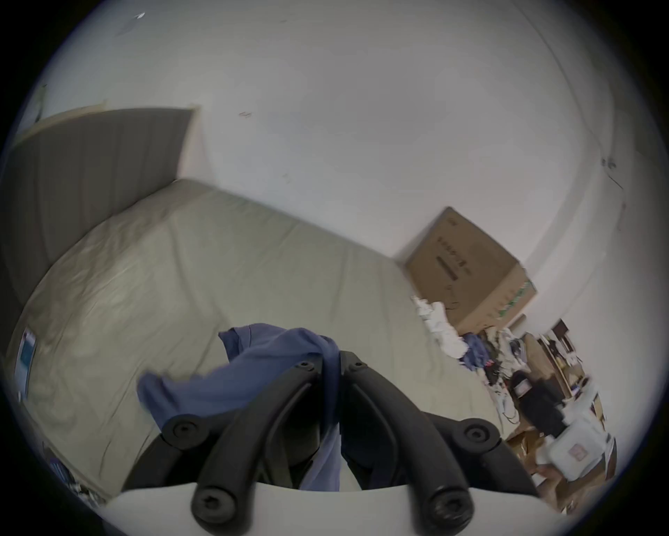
Query: Work out how far the spot at column 382, row 125 is from the camera's viewpoint. In m, please. Answer in JSON.
Result: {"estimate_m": 0.800}
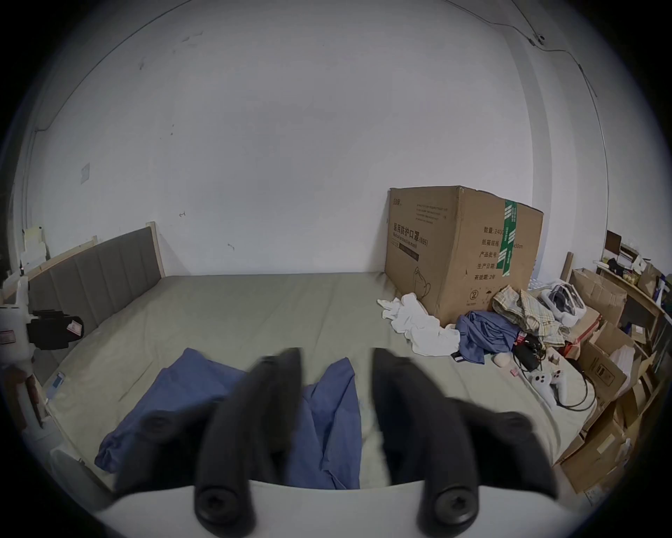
Query: Work out how far the spot at column 253, row 211 is from the camera's viewpoint. In m, please. Answer in JSON.
Result: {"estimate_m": 1.033}
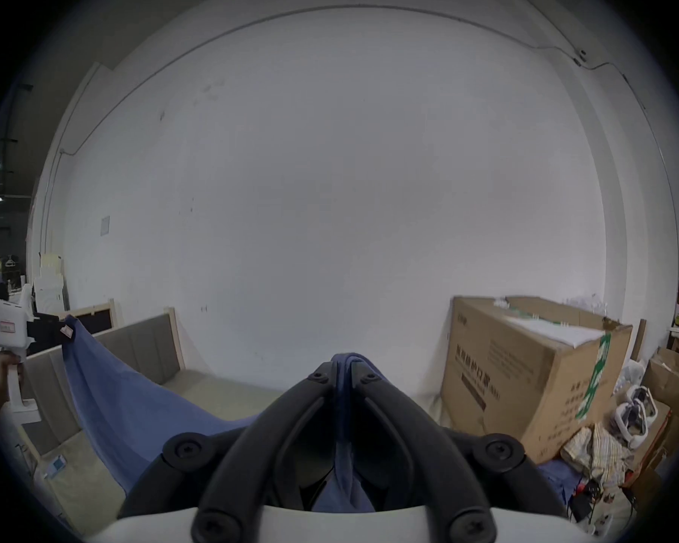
Query: Work out how far the spot at column 213, row 252 is from the camera's viewpoint. In m, please. Answer in JSON.
Result: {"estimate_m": 0.993}
